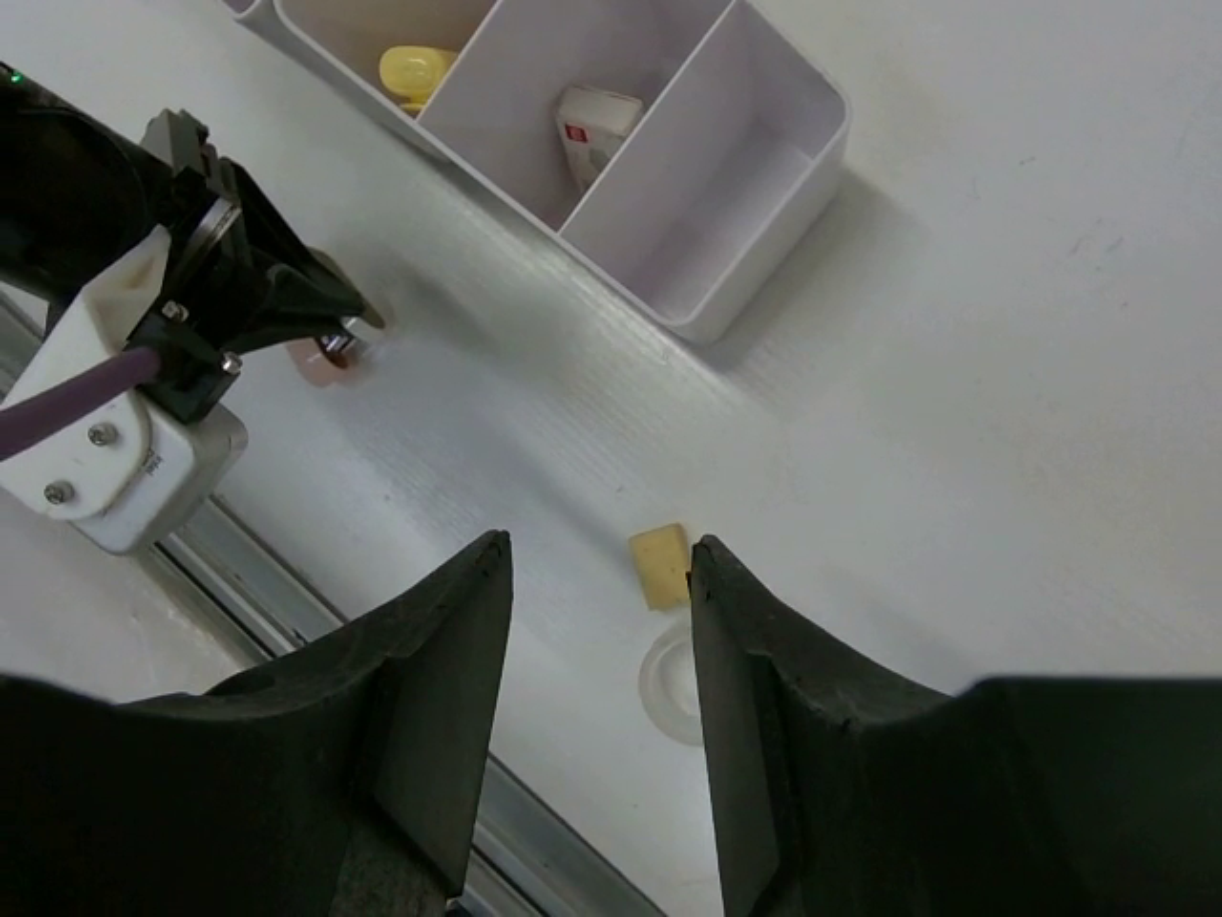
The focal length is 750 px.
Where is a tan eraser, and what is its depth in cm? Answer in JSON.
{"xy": [659, 553], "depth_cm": 31.7}
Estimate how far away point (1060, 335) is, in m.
0.289
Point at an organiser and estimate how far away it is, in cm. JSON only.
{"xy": [728, 170], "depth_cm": 31.6}
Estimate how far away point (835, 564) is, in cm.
31.1
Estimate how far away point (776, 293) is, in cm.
31.5
